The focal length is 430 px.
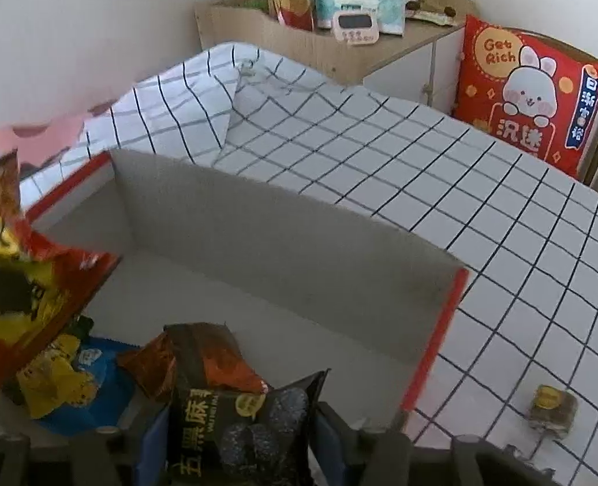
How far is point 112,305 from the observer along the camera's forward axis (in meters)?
0.329

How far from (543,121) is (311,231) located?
2.691 ft

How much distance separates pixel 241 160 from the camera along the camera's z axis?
480mm

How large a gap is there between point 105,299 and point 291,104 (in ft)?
1.148

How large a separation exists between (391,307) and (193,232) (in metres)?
0.158

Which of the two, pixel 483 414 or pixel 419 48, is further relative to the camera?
pixel 419 48

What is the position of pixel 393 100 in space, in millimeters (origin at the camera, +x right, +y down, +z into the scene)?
(133, -198, 563)

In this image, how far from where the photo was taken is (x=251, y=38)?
25.74 inches

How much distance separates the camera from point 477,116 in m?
0.910

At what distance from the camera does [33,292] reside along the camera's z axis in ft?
0.568

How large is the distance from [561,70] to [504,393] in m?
0.816

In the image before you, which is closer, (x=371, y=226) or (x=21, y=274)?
(x=21, y=274)

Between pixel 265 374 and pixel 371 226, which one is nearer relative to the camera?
pixel 371 226

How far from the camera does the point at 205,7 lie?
2.212 ft

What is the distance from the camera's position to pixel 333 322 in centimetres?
30.3

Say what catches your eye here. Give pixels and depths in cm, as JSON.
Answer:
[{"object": "black packet", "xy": [245, 437], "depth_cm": 11.4}]

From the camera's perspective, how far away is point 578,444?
235 millimetres

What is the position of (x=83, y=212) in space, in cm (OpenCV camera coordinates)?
(-16.4, -2.8, 30.2)
